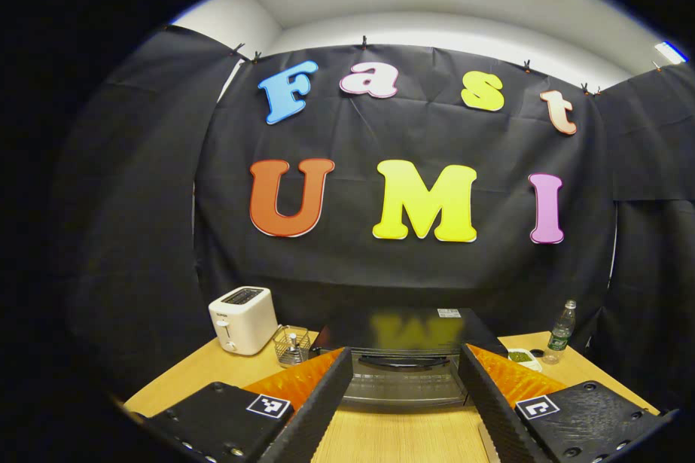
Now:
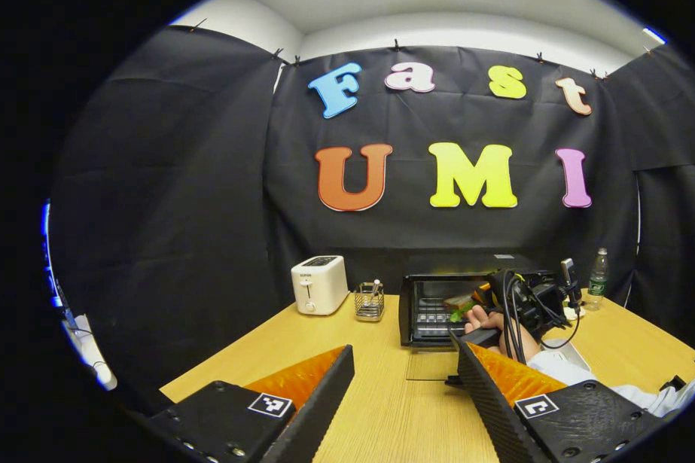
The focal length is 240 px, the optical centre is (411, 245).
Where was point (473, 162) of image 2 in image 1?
[428, 185]
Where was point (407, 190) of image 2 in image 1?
[348, 216]
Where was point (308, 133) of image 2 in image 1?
[247, 141]
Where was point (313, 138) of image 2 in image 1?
[251, 147]
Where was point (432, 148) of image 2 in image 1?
[381, 167]
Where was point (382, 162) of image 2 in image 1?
[322, 180]
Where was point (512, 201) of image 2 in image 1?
[470, 234]
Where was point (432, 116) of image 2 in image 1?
[388, 127]
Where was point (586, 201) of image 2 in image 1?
[557, 236]
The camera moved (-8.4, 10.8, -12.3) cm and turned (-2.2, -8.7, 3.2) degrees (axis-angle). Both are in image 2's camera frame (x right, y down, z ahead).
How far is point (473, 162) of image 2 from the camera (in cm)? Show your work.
In image 1: (428, 185)
Lens distortion: too large to triangulate
Depth by eye ≈ 87.3 cm
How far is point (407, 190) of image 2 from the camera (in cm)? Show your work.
In image 1: (348, 216)
Lens distortion: too large to triangulate
Depth by eye ≈ 87.9 cm
